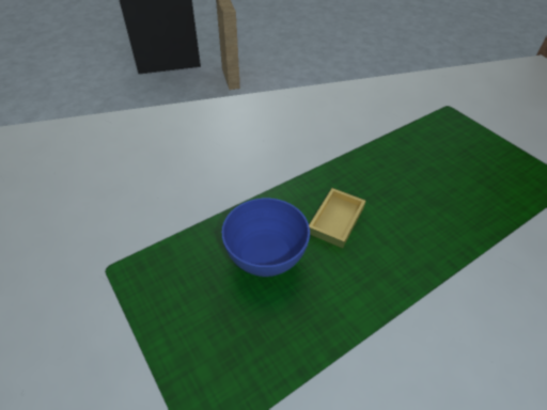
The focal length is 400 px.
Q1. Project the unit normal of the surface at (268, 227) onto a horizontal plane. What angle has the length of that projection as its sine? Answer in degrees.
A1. 56

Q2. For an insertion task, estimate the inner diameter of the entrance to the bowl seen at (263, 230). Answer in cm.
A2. 9

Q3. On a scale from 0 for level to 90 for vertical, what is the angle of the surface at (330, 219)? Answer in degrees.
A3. 0

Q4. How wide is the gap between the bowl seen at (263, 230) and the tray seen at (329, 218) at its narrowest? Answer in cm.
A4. 2

